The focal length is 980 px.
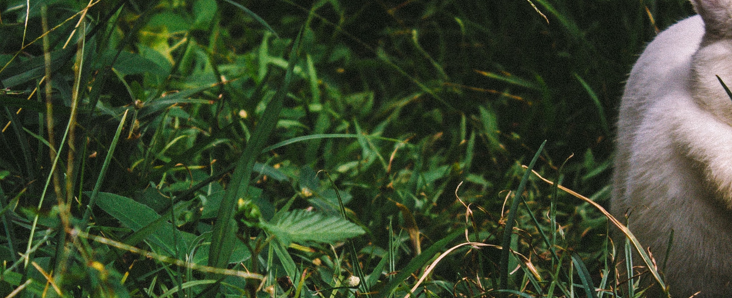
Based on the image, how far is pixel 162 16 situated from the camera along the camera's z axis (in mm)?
3318

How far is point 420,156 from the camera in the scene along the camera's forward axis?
3.21m

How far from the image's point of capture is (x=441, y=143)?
12.1 ft

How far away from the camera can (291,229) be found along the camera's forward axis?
212 centimetres

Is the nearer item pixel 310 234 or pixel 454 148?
pixel 310 234

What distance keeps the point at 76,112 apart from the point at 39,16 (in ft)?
1.74

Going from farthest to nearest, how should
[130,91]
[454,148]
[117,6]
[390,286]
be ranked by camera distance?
1. [454,148]
2. [130,91]
3. [117,6]
4. [390,286]

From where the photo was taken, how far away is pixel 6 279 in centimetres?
177

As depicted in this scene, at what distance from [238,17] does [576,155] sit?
1.49 m

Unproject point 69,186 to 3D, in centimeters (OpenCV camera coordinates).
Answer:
(-56, 7, 187)

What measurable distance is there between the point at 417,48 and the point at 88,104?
1.71 m

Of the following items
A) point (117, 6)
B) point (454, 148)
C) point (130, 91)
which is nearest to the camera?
point (117, 6)

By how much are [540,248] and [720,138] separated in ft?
2.15

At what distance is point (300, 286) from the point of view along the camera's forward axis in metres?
2.06

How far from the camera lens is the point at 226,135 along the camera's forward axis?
298 centimetres

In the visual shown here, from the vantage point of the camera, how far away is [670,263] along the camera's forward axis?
245cm

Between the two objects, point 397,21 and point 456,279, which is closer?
point 456,279

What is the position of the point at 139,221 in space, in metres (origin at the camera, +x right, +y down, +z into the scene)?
(-0.50, 0.16, 2.16)

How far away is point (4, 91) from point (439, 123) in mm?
1815

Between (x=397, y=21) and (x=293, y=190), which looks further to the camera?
(x=397, y=21)

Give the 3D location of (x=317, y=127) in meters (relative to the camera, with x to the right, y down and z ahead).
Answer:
(-0.16, -0.07, 3.27)

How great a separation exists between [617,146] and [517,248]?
0.43 meters

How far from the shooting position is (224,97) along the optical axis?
2907mm
